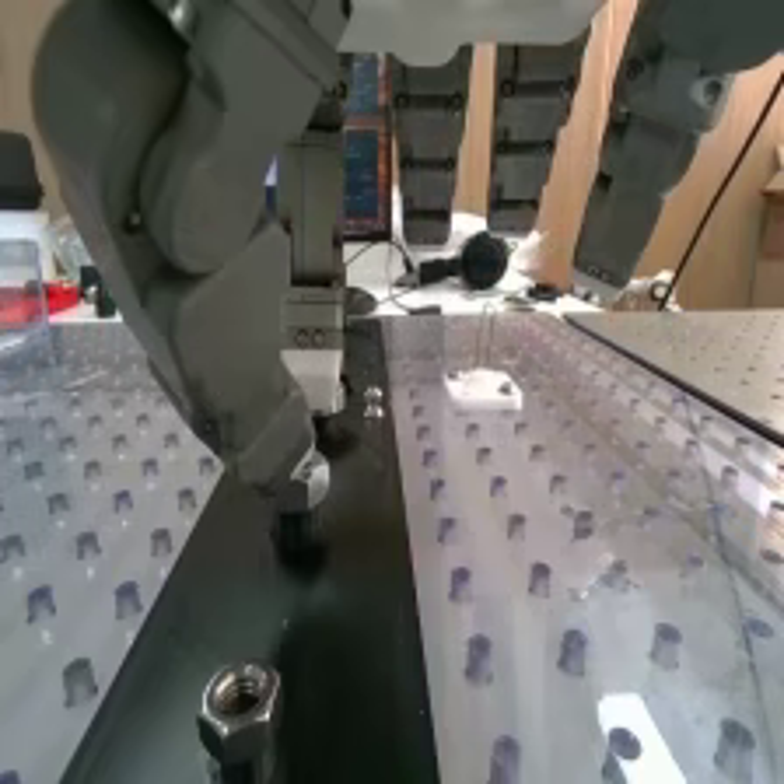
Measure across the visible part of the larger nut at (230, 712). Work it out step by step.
Actual size: about 1.3 cm
Edge pixels: (202, 708), (279, 720)
Size in the image = sqrt((279 - 202)^2 + (720 - 708)^2) = 78 px
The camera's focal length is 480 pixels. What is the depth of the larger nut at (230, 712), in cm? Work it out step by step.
Depth = focal length * actual size / size in the image = 480 * 1.3 / 78 = 8.0 cm
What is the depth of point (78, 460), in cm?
21.3
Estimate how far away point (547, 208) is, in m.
2.621
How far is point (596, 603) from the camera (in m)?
0.134
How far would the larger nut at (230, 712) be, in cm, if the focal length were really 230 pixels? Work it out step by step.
Depth = focal length * actual size / size in the image = 230 * 1.3 / 78 = 3.8 cm
